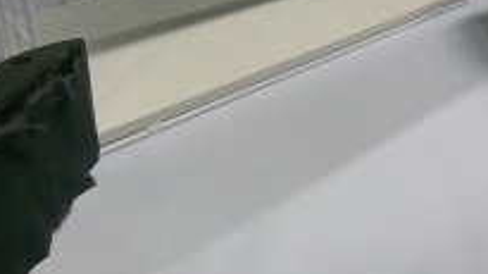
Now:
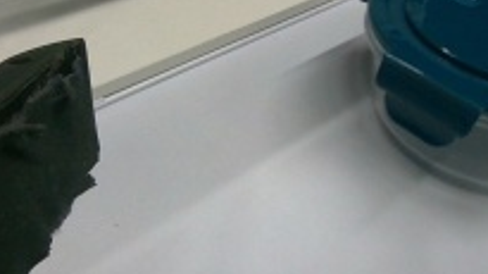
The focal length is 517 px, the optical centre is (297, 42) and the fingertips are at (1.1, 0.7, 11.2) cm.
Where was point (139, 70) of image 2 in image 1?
[193, 98]
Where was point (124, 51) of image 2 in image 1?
[178, 80]
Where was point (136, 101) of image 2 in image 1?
[191, 126]
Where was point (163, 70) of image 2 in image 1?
[214, 98]
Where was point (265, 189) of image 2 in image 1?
[317, 209]
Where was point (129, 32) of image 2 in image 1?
[183, 62]
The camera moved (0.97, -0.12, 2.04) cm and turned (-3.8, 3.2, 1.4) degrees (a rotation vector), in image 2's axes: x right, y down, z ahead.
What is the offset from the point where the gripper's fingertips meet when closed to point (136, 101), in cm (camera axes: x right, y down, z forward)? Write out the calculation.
In image 1: (191, 126)
Lens distortion: small
Without the rotation = (191, 126) rotated by (3.8, -3.2, -1.4) degrees = (163, 95)
Shift in x = 163 − 136 = 27 px
Pixels from centre = 163 − 297 = -134 px
Depth = (focal length × move right − pixels from centre × move ahead) / shift = (517 × 0.97 − (-134) × 2.04) / 27 = (501.49 − (-273.36)) / 27 = 774.85 / 27 = 28.7 cm
Right of the camera = (x − centre x) × depth / focal length = (136 − 297) × 28.7 / 517 = -8.9 cm
Down from the camera = (y − centre y) × depth / focal length = (101 − 42) × 28.7 / 517 = 3.3 cm
Offset = (right, down, depth) − fingertips = (-8.9, 3.3, 28.7) − (1.1, 0.7, 11.2) = (-10.0, 2.6, 17.5) cm
Is that point where the fingertips would close? no
